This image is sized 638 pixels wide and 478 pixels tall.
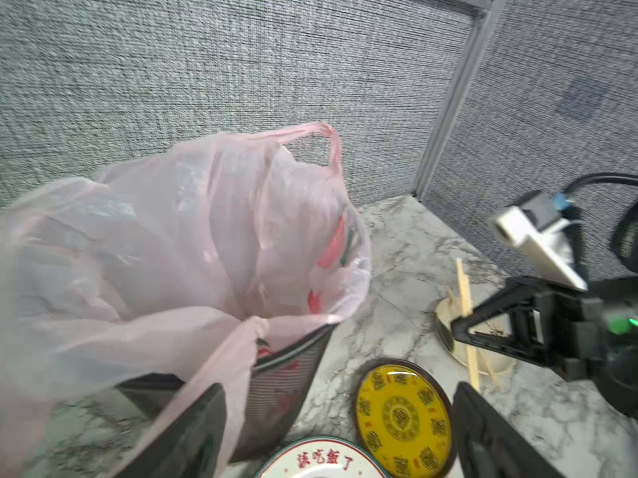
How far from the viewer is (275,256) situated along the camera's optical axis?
31.6 cm

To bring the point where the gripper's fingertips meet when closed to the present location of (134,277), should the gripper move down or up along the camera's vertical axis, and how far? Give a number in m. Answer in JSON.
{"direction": "up", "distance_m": 0.022}

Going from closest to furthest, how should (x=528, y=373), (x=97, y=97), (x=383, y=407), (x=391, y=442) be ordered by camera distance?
(x=391, y=442)
(x=383, y=407)
(x=97, y=97)
(x=528, y=373)

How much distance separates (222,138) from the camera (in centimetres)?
26.2

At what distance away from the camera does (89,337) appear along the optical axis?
123 mm

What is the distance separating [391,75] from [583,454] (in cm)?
72.1

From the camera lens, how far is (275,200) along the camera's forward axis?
0.279 metres

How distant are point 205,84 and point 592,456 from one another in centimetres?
79.4

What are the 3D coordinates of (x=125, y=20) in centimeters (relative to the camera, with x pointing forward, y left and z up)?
(37.1, 25.2, 26.8)

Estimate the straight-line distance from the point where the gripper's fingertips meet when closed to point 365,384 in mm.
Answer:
329

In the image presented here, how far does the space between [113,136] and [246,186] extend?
307 mm

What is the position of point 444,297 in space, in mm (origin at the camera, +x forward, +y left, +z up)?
(538, -262, -114)

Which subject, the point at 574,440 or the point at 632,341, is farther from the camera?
the point at 574,440

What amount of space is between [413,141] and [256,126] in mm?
454

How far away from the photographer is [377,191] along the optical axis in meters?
0.806

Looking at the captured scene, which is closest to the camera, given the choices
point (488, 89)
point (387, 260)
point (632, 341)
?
point (632, 341)

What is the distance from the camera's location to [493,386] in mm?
415

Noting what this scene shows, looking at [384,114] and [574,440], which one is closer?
[574,440]

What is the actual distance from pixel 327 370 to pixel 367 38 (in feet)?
1.906

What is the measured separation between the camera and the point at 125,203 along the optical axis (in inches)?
8.58

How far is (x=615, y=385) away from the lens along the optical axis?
0.410 m

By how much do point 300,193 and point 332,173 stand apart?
1.62 inches

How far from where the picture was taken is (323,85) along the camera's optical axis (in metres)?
0.547

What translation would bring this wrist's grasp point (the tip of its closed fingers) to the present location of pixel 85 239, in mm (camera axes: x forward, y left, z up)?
(103, 168, 51)

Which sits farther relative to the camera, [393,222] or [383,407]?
[393,222]

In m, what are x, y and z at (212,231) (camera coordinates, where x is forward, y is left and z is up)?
(0.297, 0.114, 0.007)

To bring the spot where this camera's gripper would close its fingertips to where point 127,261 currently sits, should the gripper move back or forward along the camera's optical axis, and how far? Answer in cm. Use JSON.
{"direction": "forward", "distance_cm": 13.1}
